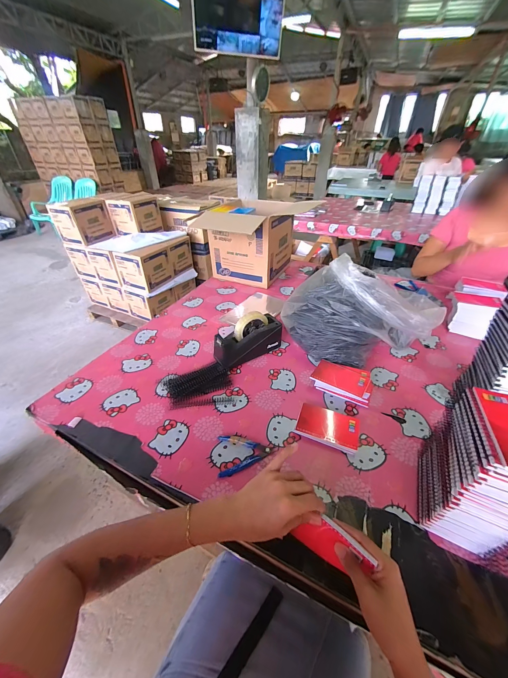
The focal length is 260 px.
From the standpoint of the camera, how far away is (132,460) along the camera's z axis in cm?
52.8

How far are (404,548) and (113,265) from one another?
2.478 meters

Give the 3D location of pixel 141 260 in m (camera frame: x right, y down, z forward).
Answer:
(-0.893, -0.622, 2.037)

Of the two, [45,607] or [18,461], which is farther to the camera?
[18,461]

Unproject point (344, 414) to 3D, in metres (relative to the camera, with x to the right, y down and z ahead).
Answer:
(0.218, 0.182, 0.613)

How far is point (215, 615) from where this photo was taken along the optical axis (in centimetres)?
48.3

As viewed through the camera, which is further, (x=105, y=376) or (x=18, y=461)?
(x=18, y=461)

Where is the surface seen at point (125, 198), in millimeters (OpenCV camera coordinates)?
(-1179, -1287, 2341)

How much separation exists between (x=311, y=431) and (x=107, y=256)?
229.5cm

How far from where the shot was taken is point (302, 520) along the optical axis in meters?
0.360

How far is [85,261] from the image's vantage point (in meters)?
2.322

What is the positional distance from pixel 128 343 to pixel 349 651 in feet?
2.916

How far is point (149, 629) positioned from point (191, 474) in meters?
0.999

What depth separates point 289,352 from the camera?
2.636ft

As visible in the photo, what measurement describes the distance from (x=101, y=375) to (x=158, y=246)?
1752mm

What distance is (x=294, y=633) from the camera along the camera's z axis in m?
0.470

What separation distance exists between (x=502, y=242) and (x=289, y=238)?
86.3cm

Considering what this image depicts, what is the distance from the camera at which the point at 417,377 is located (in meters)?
0.722

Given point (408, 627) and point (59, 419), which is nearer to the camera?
point (408, 627)

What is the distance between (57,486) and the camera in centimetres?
133.9

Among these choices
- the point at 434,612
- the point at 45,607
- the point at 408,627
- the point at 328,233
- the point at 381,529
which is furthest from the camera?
the point at 328,233

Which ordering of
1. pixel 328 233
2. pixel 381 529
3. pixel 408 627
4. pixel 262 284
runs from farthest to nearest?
pixel 328 233 > pixel 262 284 > pixel 381 529 > pixel 408 627

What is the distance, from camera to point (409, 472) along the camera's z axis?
51.4 cm
